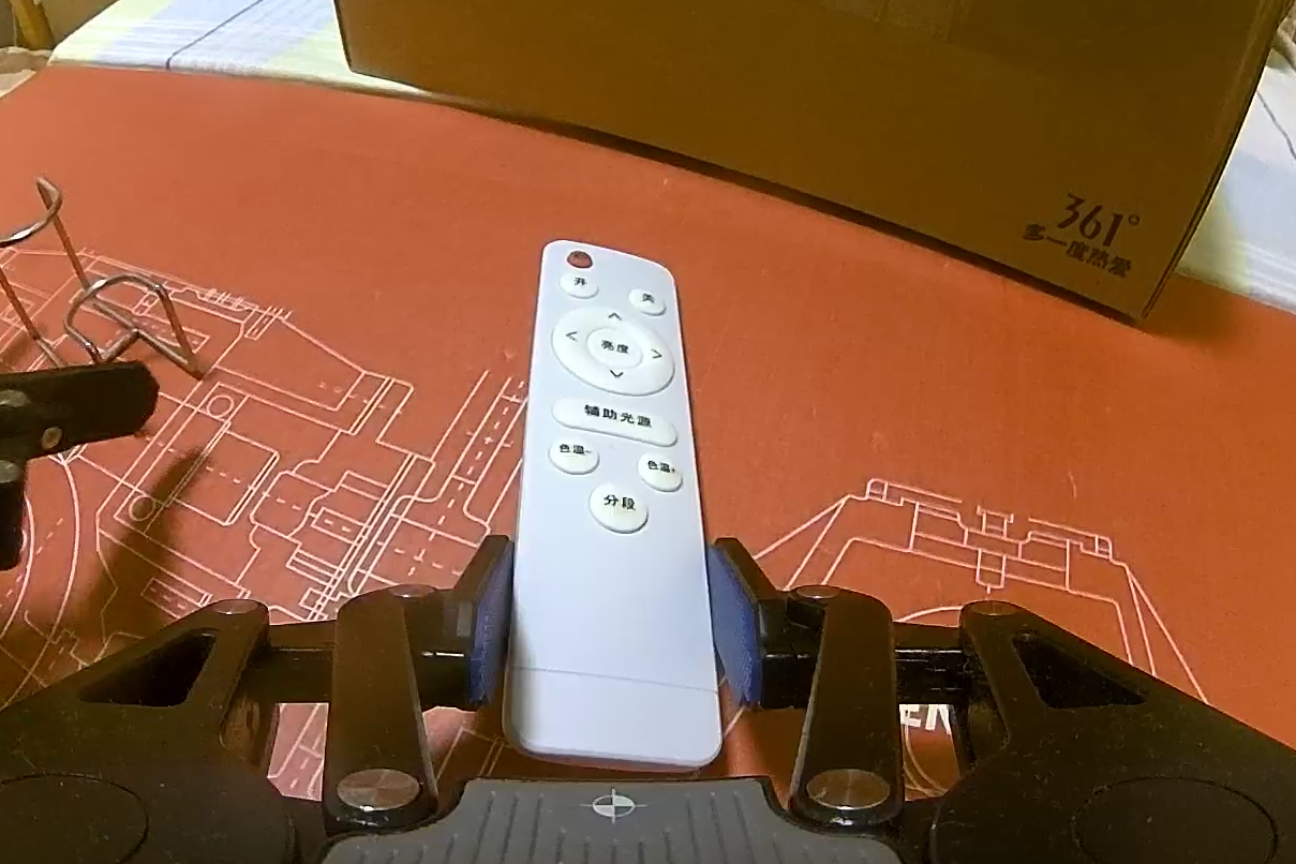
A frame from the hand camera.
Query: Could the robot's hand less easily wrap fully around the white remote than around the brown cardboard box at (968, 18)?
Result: no
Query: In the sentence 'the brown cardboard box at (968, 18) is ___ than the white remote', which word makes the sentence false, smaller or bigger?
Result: smaller
